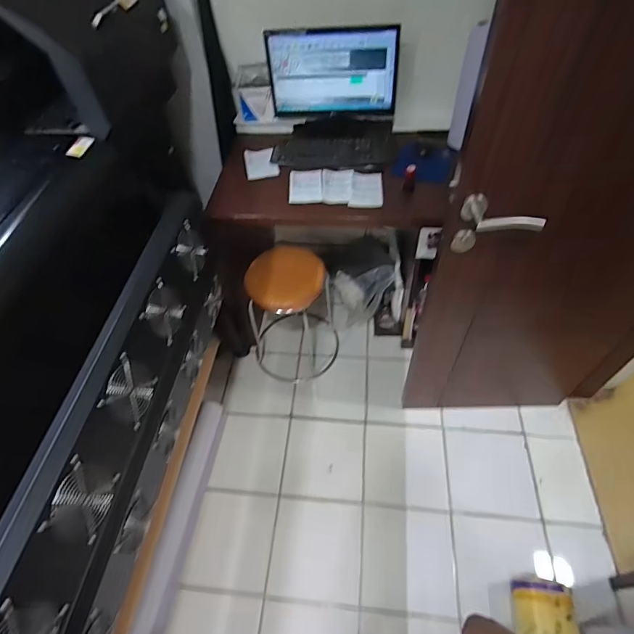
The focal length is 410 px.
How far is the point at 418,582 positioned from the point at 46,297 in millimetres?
1350

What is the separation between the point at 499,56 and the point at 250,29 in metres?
1.097

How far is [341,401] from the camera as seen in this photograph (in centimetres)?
171.7

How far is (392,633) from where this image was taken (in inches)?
48.27

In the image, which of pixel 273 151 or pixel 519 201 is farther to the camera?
pixel 273 151

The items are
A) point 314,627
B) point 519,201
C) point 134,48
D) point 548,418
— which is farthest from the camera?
point 548,418

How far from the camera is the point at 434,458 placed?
1.516 m

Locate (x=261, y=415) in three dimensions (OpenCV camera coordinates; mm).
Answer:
(-228, 404, 1668)

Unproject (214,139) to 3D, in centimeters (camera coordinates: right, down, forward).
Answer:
(-41.0, -70.9, 162.1)

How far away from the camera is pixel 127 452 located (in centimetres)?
80.6

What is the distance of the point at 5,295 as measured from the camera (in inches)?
31.43

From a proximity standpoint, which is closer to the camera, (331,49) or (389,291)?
(331,49)

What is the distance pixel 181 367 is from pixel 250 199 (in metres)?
0.624

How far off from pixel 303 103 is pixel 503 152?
3.059 feet

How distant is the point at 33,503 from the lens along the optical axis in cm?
63.2

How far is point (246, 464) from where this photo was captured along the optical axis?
154.8cm

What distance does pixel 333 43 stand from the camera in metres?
1.314

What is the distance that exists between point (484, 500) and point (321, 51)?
5.488ft

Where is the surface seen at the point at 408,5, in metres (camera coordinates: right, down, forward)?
(0.297, -1.007, 1.311)

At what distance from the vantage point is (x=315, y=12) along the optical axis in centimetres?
138.6

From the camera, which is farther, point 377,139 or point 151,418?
point 377,139

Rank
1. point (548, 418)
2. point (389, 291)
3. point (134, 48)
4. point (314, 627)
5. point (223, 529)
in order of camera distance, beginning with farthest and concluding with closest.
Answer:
point (389, 291), point (548, 418), point (223, 529), point (314, 627), point (134, 48)

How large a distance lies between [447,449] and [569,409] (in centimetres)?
50.6
